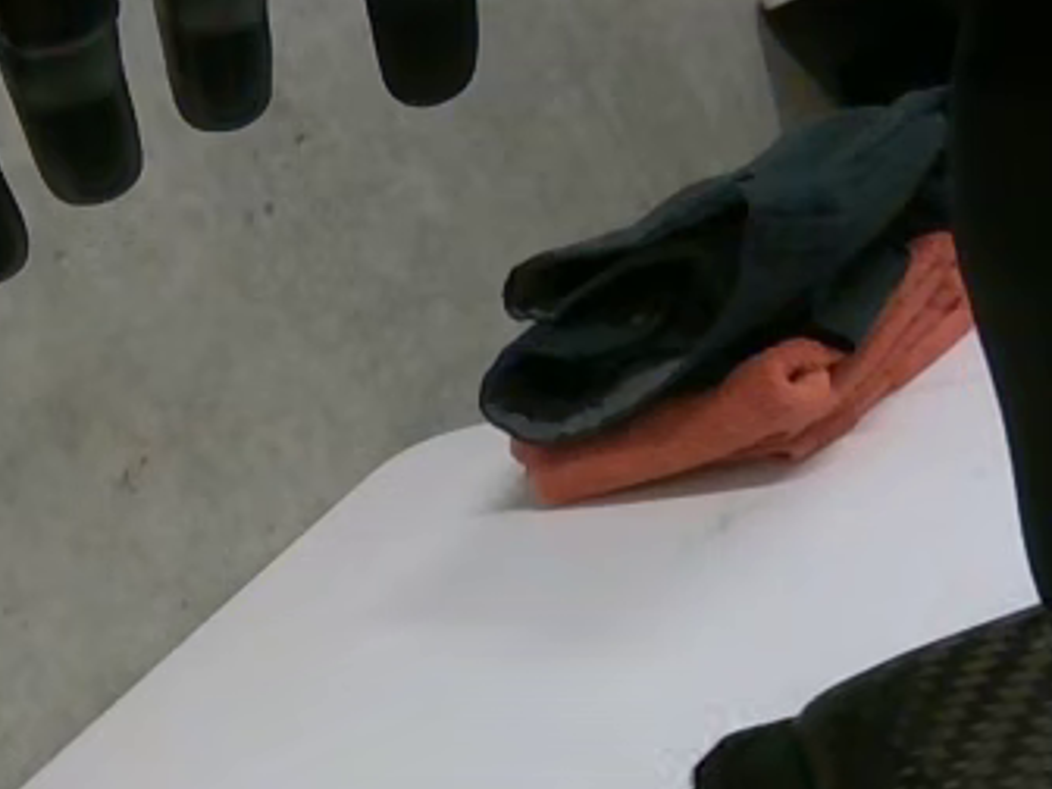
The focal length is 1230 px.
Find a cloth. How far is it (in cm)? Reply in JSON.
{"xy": [771, 252], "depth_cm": 54.0}
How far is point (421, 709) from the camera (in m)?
0.543
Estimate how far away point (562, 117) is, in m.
1.227
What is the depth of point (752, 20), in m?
1.597
